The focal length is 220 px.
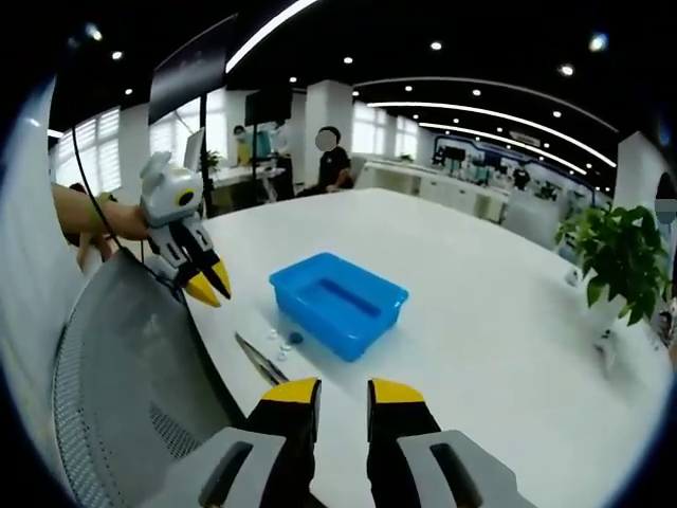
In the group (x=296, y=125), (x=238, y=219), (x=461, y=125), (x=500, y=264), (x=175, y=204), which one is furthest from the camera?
(x=461, y=125)

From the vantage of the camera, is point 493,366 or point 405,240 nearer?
point 493,366

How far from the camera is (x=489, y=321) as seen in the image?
32.4 centimetres

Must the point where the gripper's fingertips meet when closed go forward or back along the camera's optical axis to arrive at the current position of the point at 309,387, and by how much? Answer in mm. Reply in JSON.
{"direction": "back", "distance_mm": 37}

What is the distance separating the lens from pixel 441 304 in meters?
0.363

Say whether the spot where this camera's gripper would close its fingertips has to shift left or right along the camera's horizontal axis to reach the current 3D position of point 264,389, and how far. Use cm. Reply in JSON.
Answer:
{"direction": "left", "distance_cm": 8.9}

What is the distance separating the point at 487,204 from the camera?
9.012ft

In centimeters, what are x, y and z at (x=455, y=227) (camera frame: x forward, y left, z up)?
(76.6, -43.8, 17.0)

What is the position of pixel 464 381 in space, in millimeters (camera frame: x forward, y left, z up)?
(227, -157, -140)

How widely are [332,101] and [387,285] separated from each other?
13.924ft

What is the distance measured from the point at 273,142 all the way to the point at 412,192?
9.422 ft

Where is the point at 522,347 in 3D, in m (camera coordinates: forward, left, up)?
(0.264, -0.299, -0.126)

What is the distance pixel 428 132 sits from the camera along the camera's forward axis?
5.268 m

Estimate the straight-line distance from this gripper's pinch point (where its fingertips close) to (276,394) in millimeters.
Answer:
56

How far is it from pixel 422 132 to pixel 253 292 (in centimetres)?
686.8

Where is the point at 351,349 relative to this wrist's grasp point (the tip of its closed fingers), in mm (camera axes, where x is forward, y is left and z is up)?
(113, -8, -26)

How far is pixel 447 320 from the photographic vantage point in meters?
0.328

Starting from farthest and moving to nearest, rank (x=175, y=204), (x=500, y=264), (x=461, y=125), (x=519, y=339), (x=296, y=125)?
(x=461, y=125), (x=296, y=125), (x=500, y=264), (x=519, y=339), (x=175, y=204)

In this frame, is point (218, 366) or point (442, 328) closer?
point (218, 366)

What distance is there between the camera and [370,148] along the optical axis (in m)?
5.211

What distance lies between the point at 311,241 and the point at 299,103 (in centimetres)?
491.3

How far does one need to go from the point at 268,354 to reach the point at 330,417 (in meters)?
0.113

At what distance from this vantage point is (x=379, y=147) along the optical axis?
5.352 m

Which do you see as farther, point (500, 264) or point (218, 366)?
point (500, 264)

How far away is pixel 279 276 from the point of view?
322mm

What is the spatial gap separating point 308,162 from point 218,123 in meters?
2.006

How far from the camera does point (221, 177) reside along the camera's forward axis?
6.125 ft
